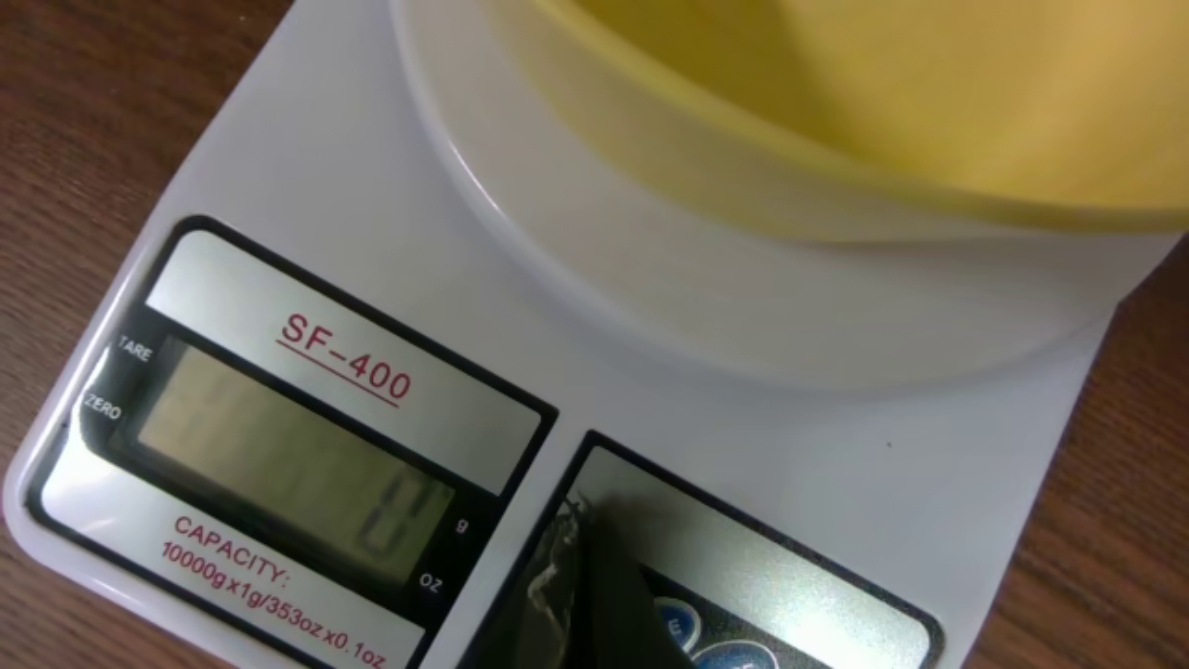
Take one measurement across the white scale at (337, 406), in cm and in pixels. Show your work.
True size ≈ 15.4 cm
Edge pixels: (129, 255), (1010, 555)
Size in the image = sqrt((1010 - 129)^2 + (555 - 255)^2) = 931 px
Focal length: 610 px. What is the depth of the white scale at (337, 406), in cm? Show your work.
Distance from the camera = focal length * true size / size in the image = 610 * 15.4 / 931 = 10.1 cm
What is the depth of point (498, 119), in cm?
8.7
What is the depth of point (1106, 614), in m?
0.124
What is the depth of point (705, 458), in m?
0.098
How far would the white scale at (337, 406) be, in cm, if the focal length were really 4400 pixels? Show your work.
Distance from the camera = focal length * true size / size in the image = 4400 * 15.4 / 931 = 72.8 cm
